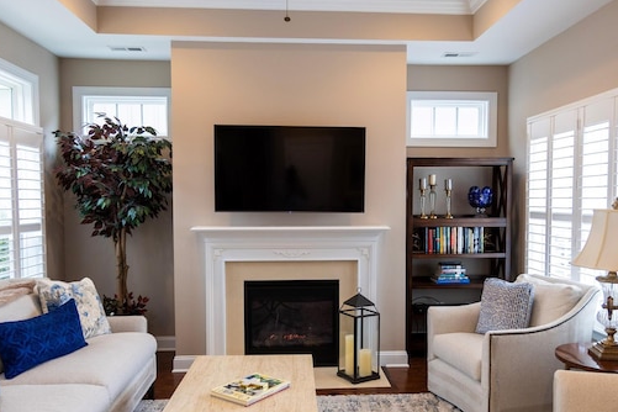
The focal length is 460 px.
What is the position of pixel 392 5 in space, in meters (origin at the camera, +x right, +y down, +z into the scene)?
(0.70, -1.66, 3.87)

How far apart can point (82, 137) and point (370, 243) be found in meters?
2.86

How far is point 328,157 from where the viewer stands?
12.8ft

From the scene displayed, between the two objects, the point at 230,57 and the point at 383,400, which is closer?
the point at 383,400

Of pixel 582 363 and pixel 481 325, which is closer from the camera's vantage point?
pixel 582 363

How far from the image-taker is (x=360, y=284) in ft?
13.1

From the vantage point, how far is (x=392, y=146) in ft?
13.3

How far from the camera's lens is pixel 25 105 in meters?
4.01

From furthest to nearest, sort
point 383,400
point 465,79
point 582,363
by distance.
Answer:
point 465,79, point 383,400, point 582,363

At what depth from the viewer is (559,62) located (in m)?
3.72

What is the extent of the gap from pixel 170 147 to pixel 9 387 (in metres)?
2.42

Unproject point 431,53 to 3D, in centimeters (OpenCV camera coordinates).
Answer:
(112, -139, 425)

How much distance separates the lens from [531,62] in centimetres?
417

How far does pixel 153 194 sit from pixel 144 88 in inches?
43.7

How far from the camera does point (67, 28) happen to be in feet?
12.2

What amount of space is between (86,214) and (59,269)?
73cm

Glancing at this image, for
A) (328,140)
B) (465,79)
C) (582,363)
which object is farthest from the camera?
(465,79)

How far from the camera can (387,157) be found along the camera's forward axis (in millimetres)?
4038

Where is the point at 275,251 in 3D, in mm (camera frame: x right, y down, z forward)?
(-280, 384, 3925)

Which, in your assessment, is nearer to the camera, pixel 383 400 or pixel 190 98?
pixel 383 400

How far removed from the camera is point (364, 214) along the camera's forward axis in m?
4.05

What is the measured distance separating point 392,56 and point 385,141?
728 millimetres

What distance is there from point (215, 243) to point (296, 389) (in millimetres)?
1751
